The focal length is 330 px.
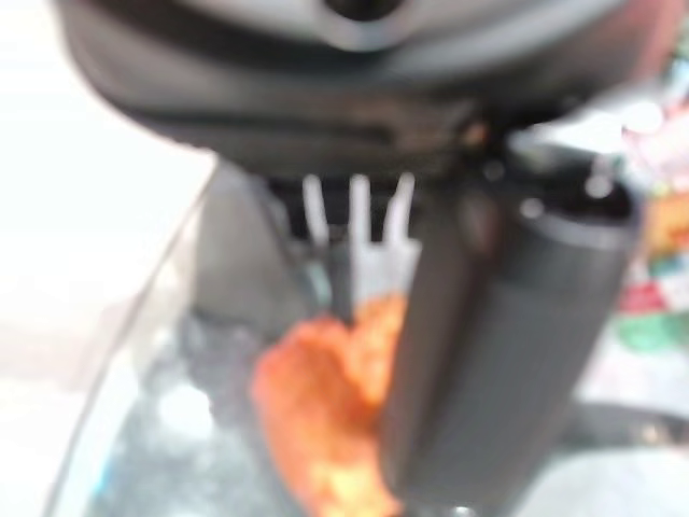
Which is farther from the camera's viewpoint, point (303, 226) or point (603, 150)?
point (303, 226)

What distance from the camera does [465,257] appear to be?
69 mm

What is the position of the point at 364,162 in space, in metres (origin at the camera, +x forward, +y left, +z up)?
(0.074, -0.001, 0.025)

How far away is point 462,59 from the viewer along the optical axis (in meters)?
0.047

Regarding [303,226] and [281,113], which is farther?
[303,226]

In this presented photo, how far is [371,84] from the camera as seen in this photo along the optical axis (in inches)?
1.94

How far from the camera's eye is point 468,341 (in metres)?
0.078

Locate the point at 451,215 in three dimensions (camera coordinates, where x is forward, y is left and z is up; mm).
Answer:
(72, -20, 12)

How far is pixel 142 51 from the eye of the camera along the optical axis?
4.6 cm

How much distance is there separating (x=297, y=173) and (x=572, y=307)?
67 mm

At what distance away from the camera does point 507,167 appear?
0.064 m

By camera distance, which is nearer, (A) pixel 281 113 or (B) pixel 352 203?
(A) pixel 281 113

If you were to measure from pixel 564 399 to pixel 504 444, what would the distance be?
0.067 feet

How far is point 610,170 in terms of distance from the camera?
0.208 feet

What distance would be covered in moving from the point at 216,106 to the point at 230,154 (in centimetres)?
2.0

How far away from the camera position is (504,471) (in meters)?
0.089

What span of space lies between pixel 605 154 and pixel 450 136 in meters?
0.031

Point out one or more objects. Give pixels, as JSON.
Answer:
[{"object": "fruit", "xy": [324, 400]}]
